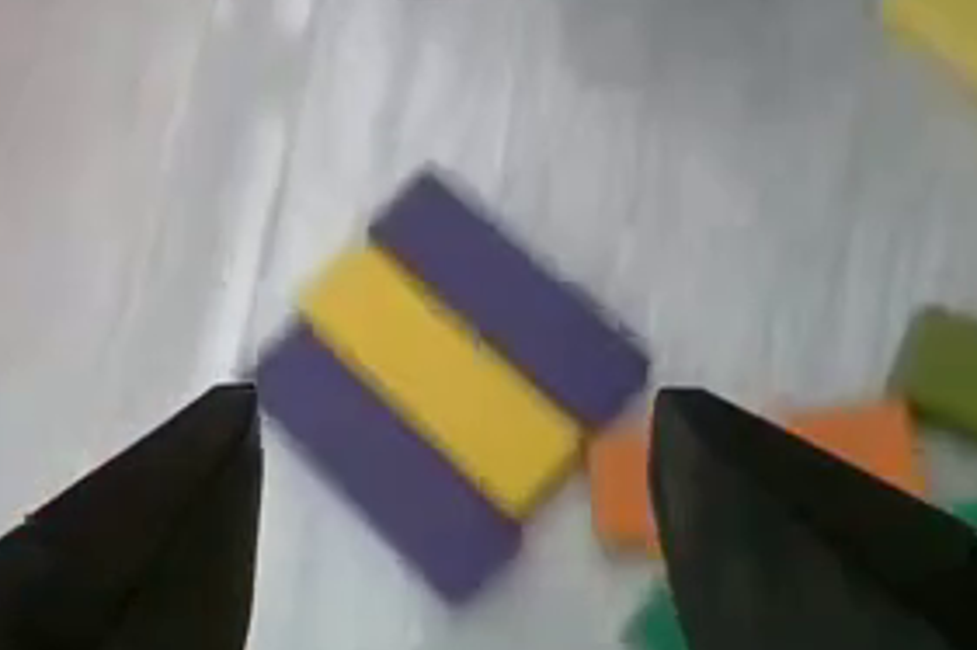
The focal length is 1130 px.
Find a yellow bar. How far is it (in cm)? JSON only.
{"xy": [418, 356], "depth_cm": 27.5}
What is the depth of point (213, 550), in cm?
8.5
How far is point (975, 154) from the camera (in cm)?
28.6
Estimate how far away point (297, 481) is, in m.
0.285
